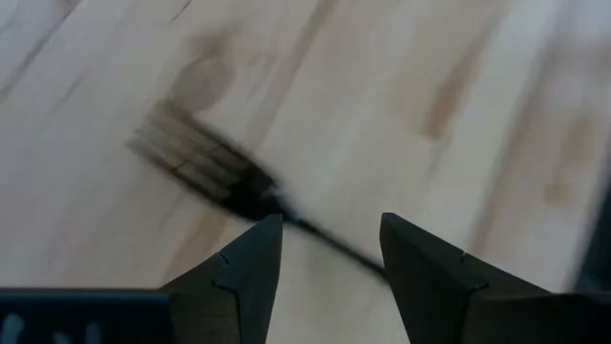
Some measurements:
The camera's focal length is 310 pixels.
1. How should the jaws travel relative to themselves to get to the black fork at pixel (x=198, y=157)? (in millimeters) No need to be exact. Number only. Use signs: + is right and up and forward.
-52, +22, +15
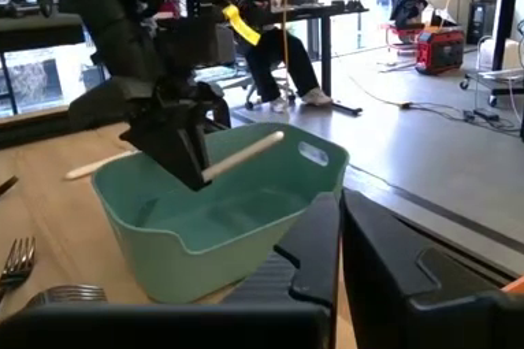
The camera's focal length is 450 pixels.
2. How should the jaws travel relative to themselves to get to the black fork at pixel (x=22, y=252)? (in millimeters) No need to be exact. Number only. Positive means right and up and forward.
-267, -191, +251
